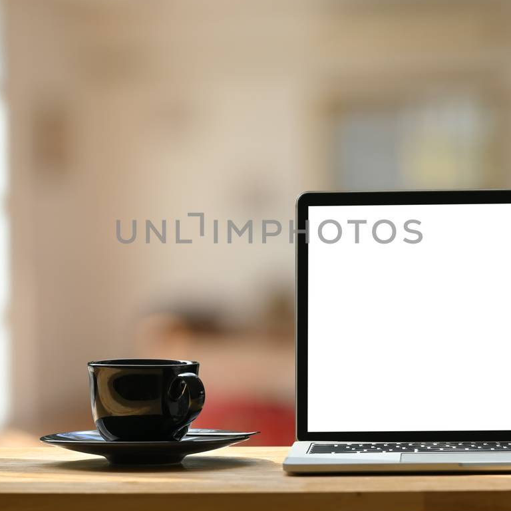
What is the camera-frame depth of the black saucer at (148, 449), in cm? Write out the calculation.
Edges: (40, 437), (256, 435)
True span across the view ≈ 16.7 cm
Span in pixels = √((256 - 40)² + (437 - 435)²) = 216 px
Focal length ≈ 2230 px
Distance = focal length × true span / span in pixels = 2230 × 16.7 / 216 = 172.4 cm
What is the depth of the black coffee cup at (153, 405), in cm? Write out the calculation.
Edges: (90, 400), (205, 400)
True span across the view ≈ 8.9 cm
Span in pixels = 205 - 90 = 115 px
Distance = focal length × true span / span in pixels = 2230 × 8.9 / 115 = 172.6 cm
